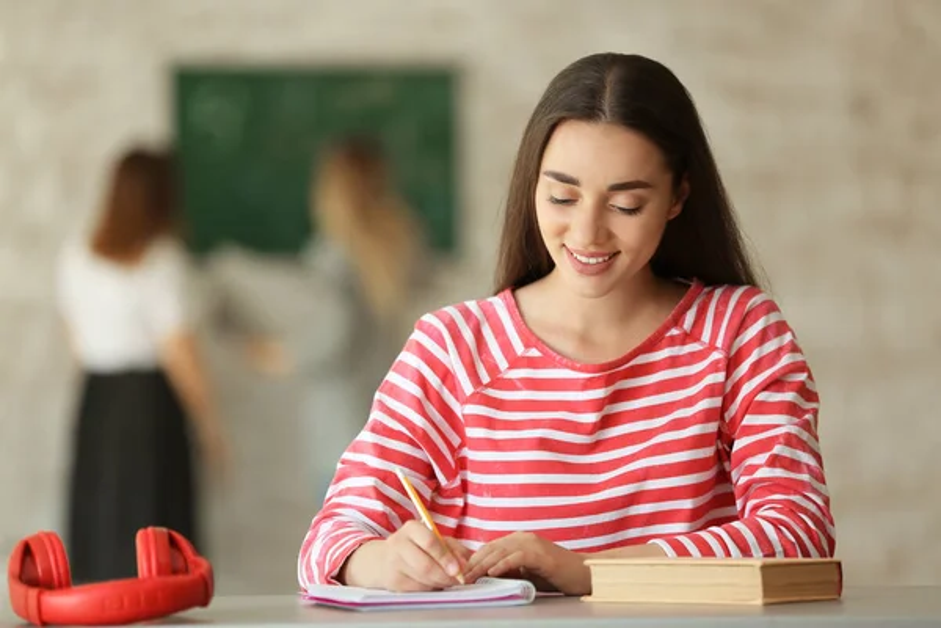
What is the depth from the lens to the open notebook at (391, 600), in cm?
271.3
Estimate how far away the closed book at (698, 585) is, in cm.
267.5
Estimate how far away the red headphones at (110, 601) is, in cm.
265.4
